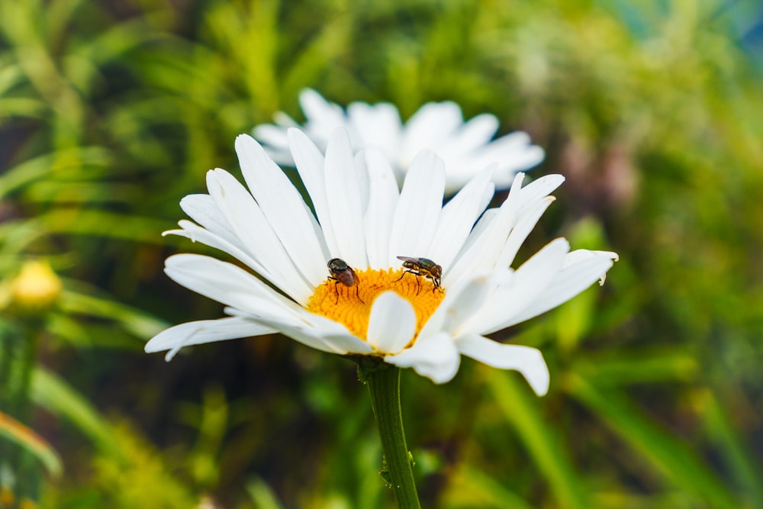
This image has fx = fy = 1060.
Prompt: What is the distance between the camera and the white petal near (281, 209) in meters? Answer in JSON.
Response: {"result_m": 0.166}

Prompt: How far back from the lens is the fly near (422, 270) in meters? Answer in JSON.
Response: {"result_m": 0.167}

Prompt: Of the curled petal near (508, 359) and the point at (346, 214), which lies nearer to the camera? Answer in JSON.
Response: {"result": "curled petal near (508, 359)"}

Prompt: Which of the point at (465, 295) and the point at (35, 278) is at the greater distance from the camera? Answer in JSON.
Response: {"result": "point at (35, 278)"}

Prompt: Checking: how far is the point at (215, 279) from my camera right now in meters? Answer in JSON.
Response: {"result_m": 0.140}

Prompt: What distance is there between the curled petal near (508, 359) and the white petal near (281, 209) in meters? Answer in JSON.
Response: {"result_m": 0.049}

